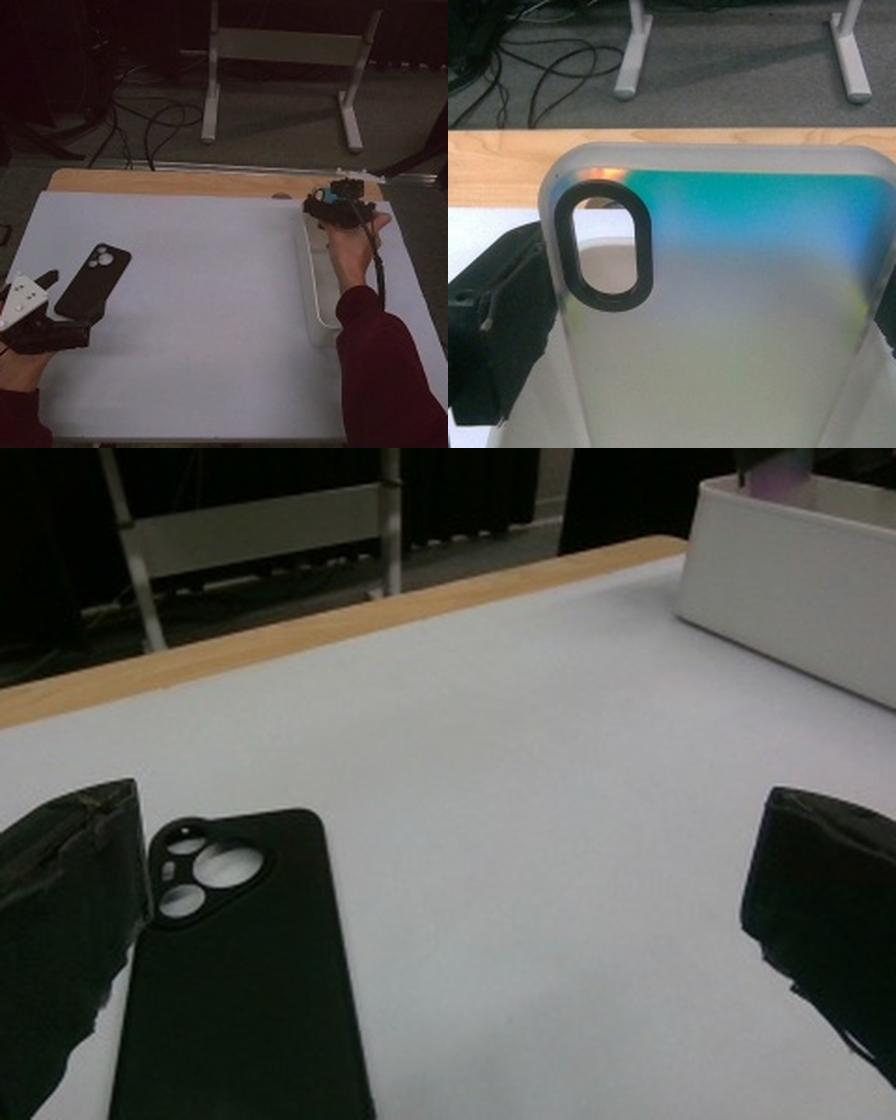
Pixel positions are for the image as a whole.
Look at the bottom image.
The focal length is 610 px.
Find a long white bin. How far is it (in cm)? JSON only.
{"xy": [829, 602], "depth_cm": 36.7}
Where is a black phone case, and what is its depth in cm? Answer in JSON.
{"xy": [236, 980], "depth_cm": 21.3}
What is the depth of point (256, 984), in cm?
21.3
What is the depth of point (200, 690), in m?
0.392
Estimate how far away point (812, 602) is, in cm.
37.6
